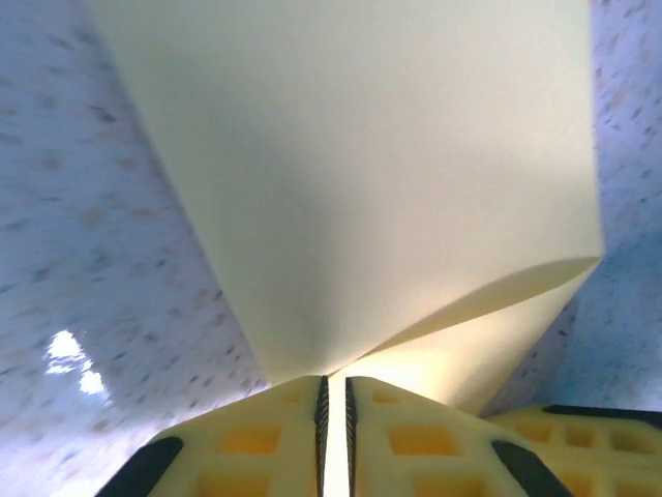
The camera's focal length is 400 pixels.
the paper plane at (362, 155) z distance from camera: 9.0 cm.
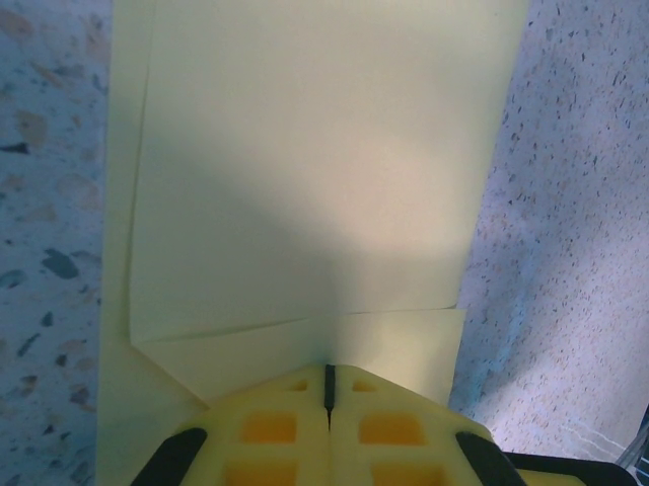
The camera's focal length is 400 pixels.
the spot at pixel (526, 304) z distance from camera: 15.9 cm.
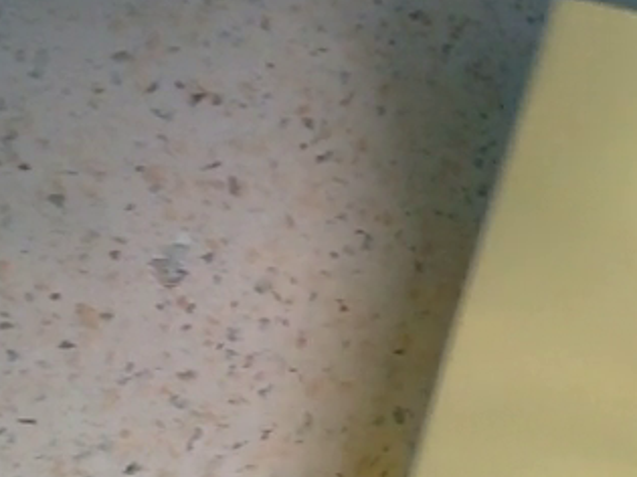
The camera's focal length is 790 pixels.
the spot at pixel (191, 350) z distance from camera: 15.6 cm.
